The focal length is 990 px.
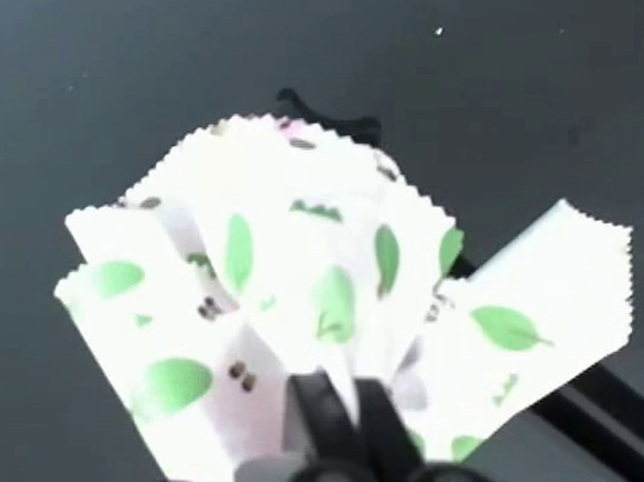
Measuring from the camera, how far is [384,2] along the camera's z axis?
487mm

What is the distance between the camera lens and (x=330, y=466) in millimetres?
131

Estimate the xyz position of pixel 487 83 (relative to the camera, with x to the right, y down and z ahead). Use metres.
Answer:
(0.076, -0.074, 0.504)

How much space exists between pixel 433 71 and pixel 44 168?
8.49 inches

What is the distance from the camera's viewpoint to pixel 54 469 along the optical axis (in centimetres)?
67.2

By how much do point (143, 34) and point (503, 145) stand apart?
0.188 m

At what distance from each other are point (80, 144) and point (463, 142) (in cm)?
20.1

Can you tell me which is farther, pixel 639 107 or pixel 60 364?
pixel 60 364

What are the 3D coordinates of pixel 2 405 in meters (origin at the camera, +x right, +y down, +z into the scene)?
(-0.216, 0.111, 0.645)

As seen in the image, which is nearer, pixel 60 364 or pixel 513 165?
pixel 513 165

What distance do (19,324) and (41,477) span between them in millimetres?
135

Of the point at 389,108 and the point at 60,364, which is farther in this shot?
the point at 60,364

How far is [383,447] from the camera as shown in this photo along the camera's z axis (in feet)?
0.469

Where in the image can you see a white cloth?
(320, 232)

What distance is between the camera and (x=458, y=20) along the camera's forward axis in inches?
19.28

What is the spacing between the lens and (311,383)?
0.163m

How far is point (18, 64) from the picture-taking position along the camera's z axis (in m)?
0.517

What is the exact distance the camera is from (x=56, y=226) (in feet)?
1.862
